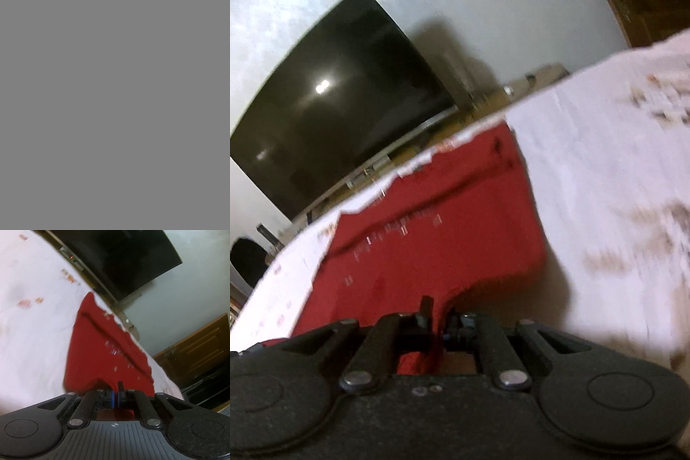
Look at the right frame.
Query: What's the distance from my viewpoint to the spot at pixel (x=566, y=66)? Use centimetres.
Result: 102.9
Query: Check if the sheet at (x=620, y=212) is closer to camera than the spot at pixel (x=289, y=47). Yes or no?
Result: yes
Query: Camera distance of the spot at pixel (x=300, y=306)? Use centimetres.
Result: 42.2
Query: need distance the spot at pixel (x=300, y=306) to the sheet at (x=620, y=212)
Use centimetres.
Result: 52.7
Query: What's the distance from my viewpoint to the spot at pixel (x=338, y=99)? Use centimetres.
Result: 92.5
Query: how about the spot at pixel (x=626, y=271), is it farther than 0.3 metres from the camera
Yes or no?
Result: no
